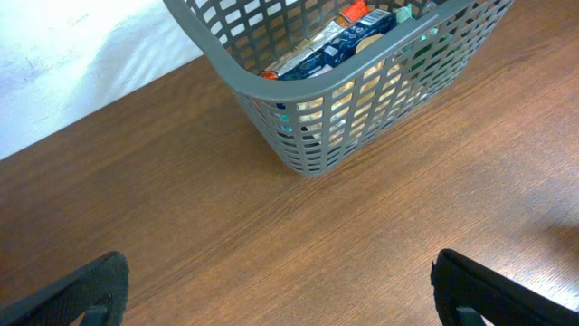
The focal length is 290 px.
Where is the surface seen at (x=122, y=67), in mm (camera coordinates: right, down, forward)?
(-331, -190, 575)

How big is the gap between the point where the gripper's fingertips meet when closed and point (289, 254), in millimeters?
356

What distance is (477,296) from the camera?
69mm

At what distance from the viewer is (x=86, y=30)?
49.6 cm

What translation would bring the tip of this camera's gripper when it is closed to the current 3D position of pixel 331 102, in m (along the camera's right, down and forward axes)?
(0.039, -0.090, 0.178)

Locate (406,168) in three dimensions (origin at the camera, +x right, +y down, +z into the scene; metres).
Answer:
(0.189, 0.009, 0.477)

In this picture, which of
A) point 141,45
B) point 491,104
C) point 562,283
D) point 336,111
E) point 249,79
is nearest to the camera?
point 249,79

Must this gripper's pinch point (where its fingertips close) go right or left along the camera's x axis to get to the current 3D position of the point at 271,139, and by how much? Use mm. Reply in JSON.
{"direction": "left", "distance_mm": 24}

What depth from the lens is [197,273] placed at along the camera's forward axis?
439 mm

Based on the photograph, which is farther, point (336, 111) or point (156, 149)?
point (156, 149)

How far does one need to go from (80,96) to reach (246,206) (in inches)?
16.08

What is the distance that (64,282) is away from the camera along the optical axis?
69 mm

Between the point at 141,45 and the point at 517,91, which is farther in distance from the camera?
the point at 141,45

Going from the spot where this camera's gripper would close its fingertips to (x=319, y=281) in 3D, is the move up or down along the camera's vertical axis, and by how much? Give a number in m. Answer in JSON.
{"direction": "down", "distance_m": 0.133}

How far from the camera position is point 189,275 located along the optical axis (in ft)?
1.437

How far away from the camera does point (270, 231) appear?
0.455 m

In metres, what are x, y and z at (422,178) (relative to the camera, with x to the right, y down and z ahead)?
(0.210, 0.024, 0.467)

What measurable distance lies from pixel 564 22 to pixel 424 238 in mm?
546

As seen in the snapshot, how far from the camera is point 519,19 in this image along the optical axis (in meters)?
0.596

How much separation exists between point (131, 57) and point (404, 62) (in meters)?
0.518

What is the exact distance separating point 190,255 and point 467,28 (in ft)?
1.562

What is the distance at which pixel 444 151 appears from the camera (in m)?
0.483

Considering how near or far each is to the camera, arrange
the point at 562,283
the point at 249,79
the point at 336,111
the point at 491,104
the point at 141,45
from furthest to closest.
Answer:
the point at 141,45 > the point at 491,104 > the point at 562,283 > the point at 336,111 > the point at 249,79

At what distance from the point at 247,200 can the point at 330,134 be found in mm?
207

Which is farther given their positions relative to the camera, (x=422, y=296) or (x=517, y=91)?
(x=517, y=91)

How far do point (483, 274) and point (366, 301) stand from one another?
1.197 ft

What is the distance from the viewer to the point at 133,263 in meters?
0.456
